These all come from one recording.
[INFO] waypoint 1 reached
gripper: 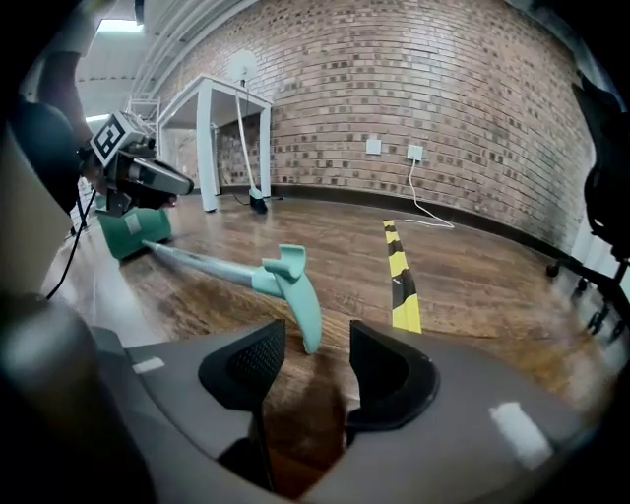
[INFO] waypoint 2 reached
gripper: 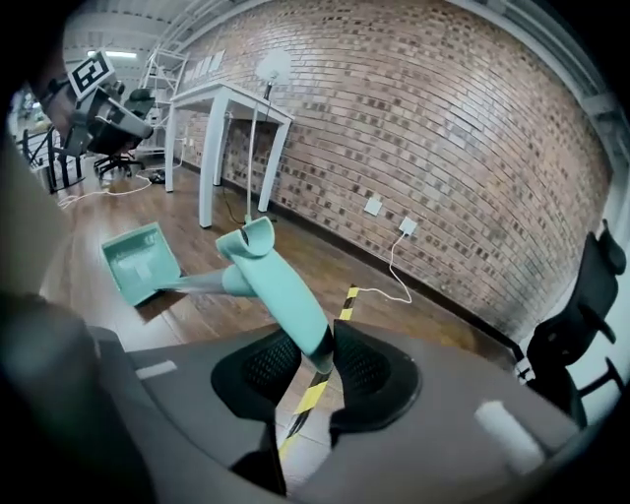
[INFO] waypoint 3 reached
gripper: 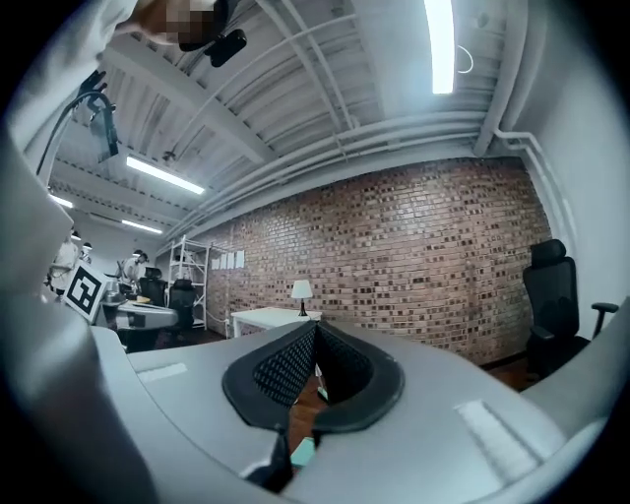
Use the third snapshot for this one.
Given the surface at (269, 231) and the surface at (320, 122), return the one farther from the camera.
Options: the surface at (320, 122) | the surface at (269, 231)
the surface at (269, 231)
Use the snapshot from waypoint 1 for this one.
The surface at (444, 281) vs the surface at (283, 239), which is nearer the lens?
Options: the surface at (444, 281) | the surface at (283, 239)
the surface at (444, 281)
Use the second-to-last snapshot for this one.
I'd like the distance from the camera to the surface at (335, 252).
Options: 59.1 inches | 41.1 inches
41.1 inches
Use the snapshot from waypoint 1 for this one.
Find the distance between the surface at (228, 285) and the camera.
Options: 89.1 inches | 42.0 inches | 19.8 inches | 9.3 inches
9.3 inches
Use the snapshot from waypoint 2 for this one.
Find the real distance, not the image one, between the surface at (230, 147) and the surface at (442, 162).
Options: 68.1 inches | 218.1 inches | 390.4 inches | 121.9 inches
68.1 inches
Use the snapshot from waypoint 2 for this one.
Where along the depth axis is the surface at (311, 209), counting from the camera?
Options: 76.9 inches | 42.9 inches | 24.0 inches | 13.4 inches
42.9 inches
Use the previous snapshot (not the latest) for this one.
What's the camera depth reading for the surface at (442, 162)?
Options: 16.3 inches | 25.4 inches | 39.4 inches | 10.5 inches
25.4 inches
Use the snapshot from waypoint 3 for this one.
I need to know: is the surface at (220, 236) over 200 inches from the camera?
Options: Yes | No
No
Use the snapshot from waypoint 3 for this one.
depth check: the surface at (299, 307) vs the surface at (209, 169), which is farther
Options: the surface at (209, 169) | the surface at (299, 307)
the surface at (209, 169)
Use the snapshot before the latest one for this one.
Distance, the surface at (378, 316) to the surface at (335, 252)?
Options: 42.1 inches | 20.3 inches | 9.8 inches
20.3 inches
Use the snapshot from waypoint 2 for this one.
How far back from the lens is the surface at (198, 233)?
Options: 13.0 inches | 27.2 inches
27.2 inches
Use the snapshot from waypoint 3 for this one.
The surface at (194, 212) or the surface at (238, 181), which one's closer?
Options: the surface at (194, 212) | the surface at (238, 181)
the surface at (238, 181)
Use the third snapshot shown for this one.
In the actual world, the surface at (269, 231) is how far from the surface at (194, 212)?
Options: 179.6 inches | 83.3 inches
83.3 inches
